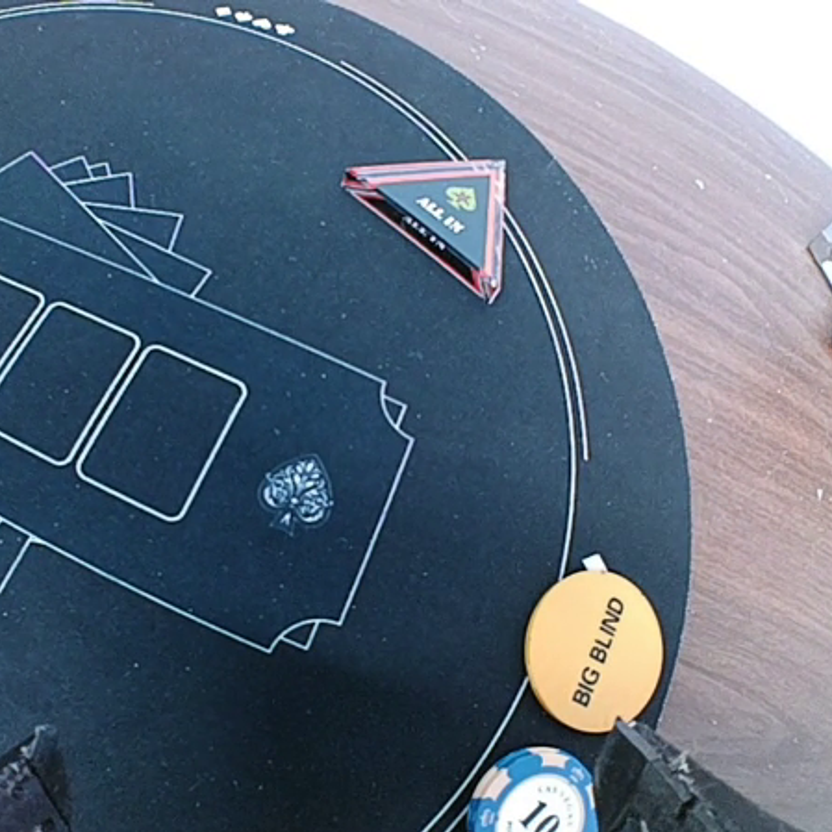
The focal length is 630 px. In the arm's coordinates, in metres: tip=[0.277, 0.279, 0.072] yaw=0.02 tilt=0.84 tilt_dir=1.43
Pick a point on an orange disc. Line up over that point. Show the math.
Orange disc: pixel (593, 630)
Going straight down, the gripper lands at: (300, 750)
Error right in the picture ≈ 0.087 m
Error up in the picture ≈ 0.028 m
Picture right, in the arm's axes = (cos(yaw), sin(yaw)) = (cos(0.02), sin(0.02)) = (1.000, 0.020)
Picture up, in the arm's axes = (-sin(yaw), cos(yaw)) = (-0.020, 1.000)
Move = error right × picture right + error up × picture up = 0.087 × (1.000, 0.020) + 0.028 × (-0.020, 1.000) = (0.086, 0.030) m
Target = tip + move = (0.277, 0.279) + (0.086, 0.030) = (0.363, 0.309) m
Distance to move = √(0.086² + 0.030²) = 0.091 m
Already lined up (within 0.02 m)? 0.091 ≥ 0.02, so no
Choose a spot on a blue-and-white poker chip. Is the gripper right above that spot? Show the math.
Blue-and-white poker chip: pixel (532, 810)
Going straight down, the gripper lands at: (300, 750)
Error right in the picture ≈ 0.062 m
Error up in the picture ≈ -0.021 m
Picture right, in the arm's axes = (cos(yaw), sin(yaw)) = (cos(0.02), sin(0.02)) = (1.000, 0.020)
Picture up, in the arm's axes = (-sin(yaw), cos(yaw)) = (-0.020, 1.000)
Move = error right × picture right + error up × picture up = 0.062 × (1.000, 0.020) + (-0.021) × (-0.020, 1.000) = (0.062, -0.020) m
Target = tip + move = (0.277, 0.279) + (0.062, -0.020) = (0.339, 0.259) m
Distance to move = √(0.062² + (-0.020)²) = 0.065 m
Lined up (within 0.02 m)? 0.065 ≥ 0.02, so no
